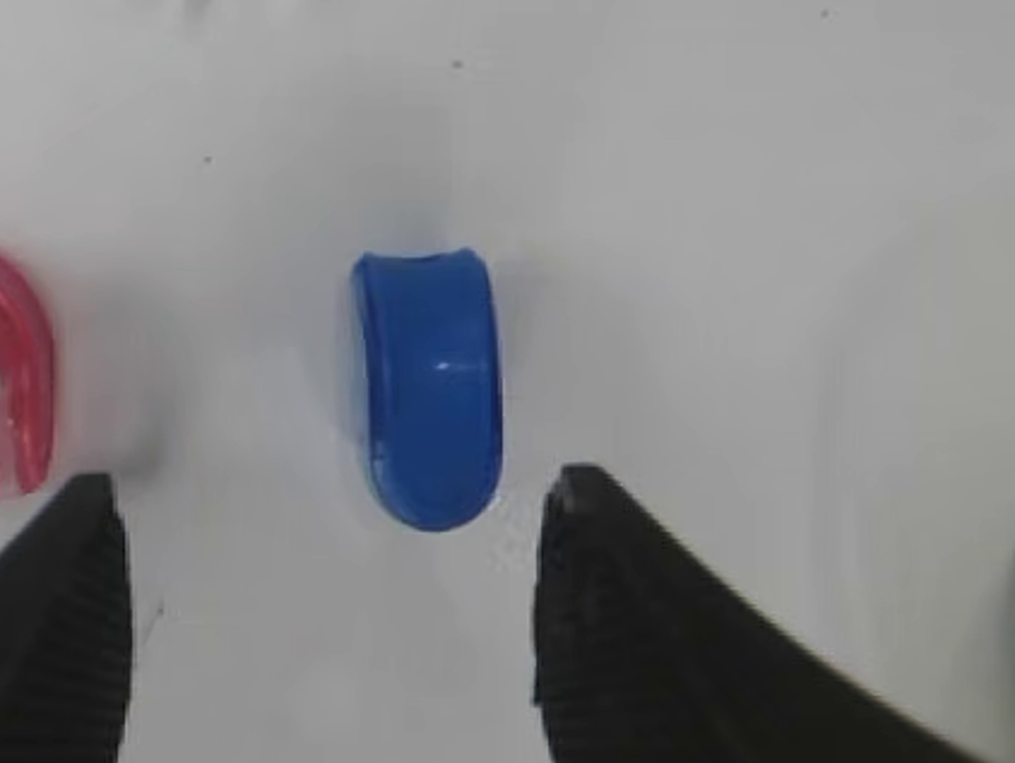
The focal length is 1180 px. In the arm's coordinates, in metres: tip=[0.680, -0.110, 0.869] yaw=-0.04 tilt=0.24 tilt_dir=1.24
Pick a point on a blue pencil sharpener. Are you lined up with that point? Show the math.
Blue pencil sharpener: pixel (429, 386)
Where the gripper would land: (286, 319)
Offset right in the picture ≈ 0.018 m
Offset up in the picture ≈ -0.001 m
Picture right, in the arm's axes = (cos(yaw), sin(yaw)) = (cos(-0.04), sin(-0.04)) = (0.999, -0.040)
Picture up, in the arm's axes = (-sin(yaw), cos(yaw)) = (0.040, 0.999)
Move = offset right × picture right + offset up × picture up = 0.018 × (0.999, -0.040) + (-0.001) × (0.040, 0.999) = (0.018, -0.002) m
Target = tip + move = (0.680, -0.110) + (0.018, -0.002) = (0.698, -0.112) m
Distance to move = √(0.018² + (-0.002)²) = 0.018 m
Lined up (within 0.02 m)? 0.018 < 0.02, so yes
